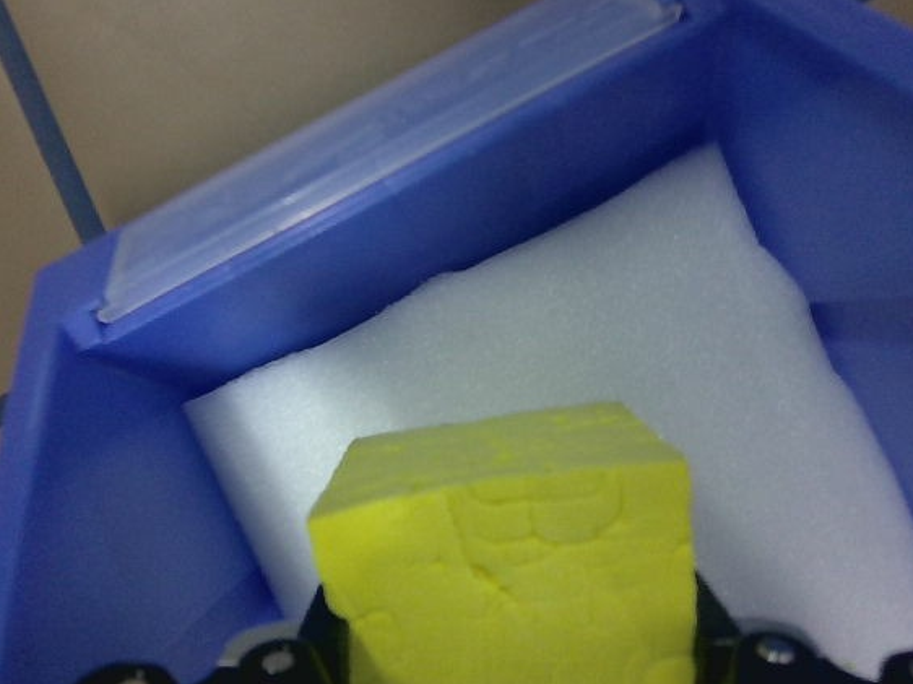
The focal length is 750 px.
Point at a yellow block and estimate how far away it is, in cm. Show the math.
Position in the image: (512, 551)
Endpoints: (312, 550), (692, 550)
Apparent size = 692 − 312 = 380 px
Physical size ≈ 6.3 cm
Distance = focal length × physical size / apparent size = 750 × 6.3 / 380 = 12.4 cm
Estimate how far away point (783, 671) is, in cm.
10.6
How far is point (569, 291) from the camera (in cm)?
23.4
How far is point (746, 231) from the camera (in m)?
0.231
